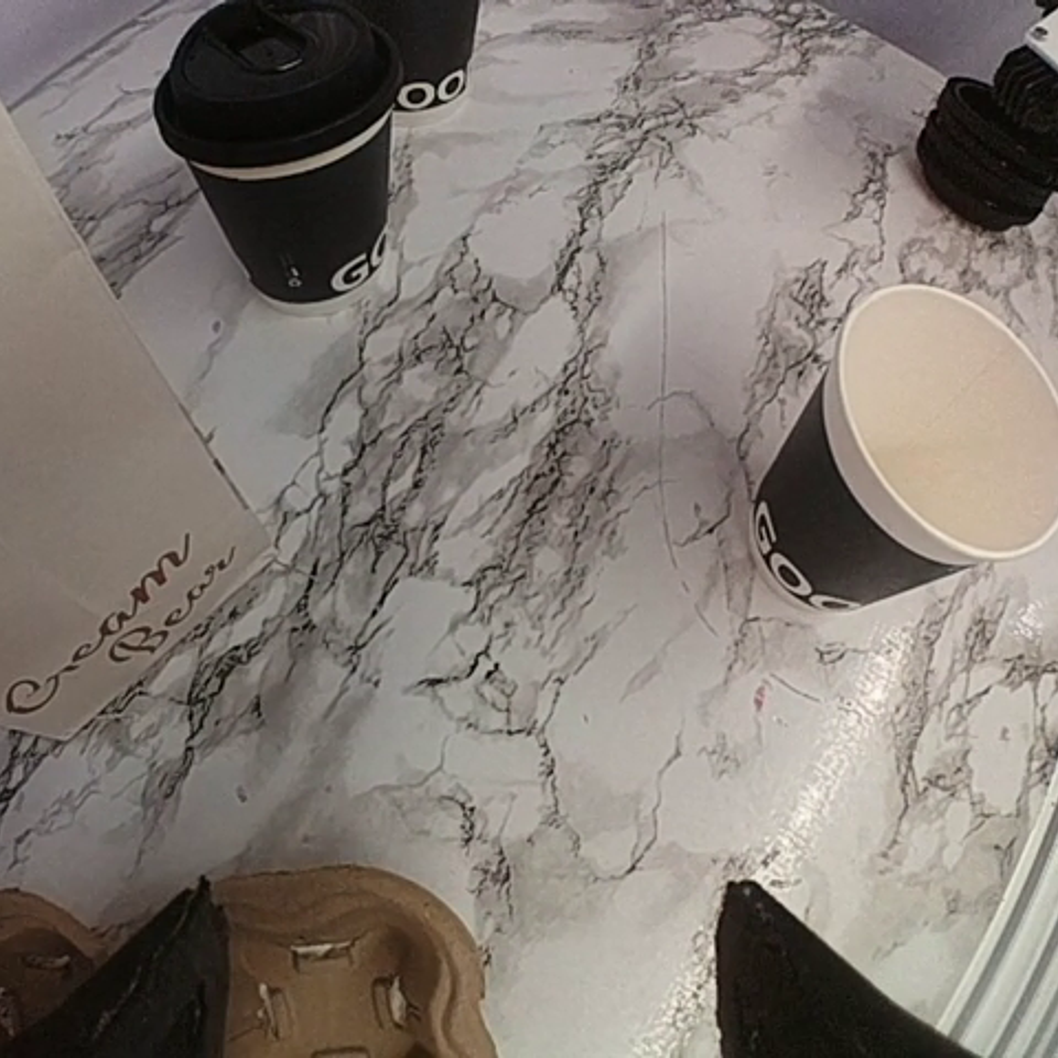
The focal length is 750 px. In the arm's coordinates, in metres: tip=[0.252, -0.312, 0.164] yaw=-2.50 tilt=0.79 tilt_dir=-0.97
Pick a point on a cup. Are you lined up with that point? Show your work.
Cup: pixel (922, 468)
Going straight down, the gripper lands at: (458, 863)
Gap right in the image ≈ 0.165 m
Gap up in the image ≈ 0.121 m
Image right, in the arm's axes = (cos(yaw), sin(yaw)) = (cos(-2.50), sin(-2.50)) = (-0.801, -0.598)
Image up, in the arm's axes = (-sin(yaw), cos(yaw)) = (0.598, -0.801)
Move = gap right × image right + gap up × image up = 0.165 × (-0.801, -0.598) + 0.121 × (0.598, -0.801) = (-0.060, -0.196) m
New position = tip + move = (0.252, -0.312) + (-0.060, -0.196) = (0.192, -0.508) m
Distance to move = √((-0.060)² + (-0.196)²) = 0.205 m
Lined up (within 0.02 m)? 0.205 ≥ 0.02, so no
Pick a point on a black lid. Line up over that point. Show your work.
Black lid: pixel (276, 82)
Going straight down, the gripper lands at: (458, 863)
Gap right in the image ≈ -0.058 m
Gap up in the image ≈ 0.230 m
Image right, in the arm's axes = (cos(yaw), sin(yaw)) = (cos(-2.50), sin(-2.50)) = (-0.801, -0.598)
Image up, in the arm's axes = (-sin(yaw), cos(yaw)) = (0.598, -0.801)
Move = gap right × image right + gap up × image up = -0.058 × (-0.801, -0.598) + 0.230 × (0.598, -0.801) = (0.184, -0.150) m
New position = tip + move = (0.252, -0.312) + (0.184, -0.150) = (0.436, -0.462) m
Distance to move = √(0.184² + (-0.150)²) = 0.237 m
Lined up before the move (within 0.02 m)? 0.237 ≥ 0.02, so no
